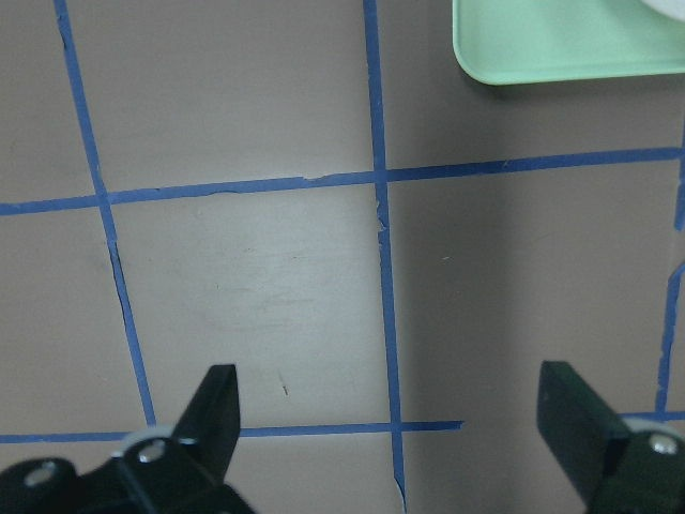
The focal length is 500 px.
Prompt: What's the forward offset of the rectangular mint-green tray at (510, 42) from the fingertips along the tool axis? Answer in a sentence.
Response: Only counting the approach direction, the rectangular mint-green tray is forward of the fingertip plane by 25.4 cm.

Prompt: What two moves in the plane at right angles to the fingers would put the TCP in line with the rectangular mint-green tray? Answer in a sentence.
Response: To line the gripper up with the rectangular mint-green tray, it should move 10.2 cm to the right and 15.0 cm up.

